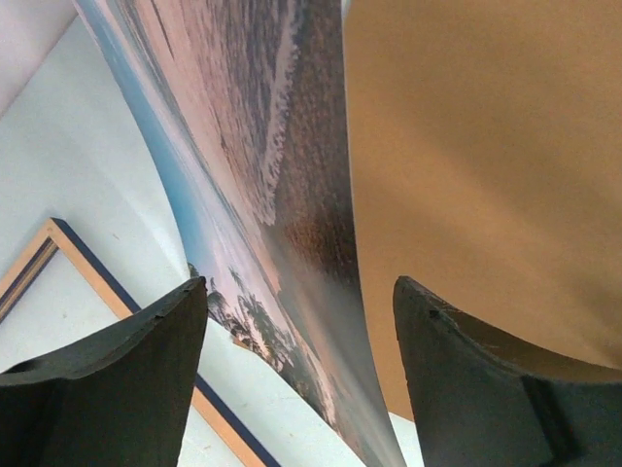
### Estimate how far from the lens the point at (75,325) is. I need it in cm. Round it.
44

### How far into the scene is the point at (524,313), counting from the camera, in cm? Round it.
34

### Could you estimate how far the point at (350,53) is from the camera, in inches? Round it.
16

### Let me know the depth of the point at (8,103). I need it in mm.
504

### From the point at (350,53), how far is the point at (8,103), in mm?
425

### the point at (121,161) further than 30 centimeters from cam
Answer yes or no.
yes

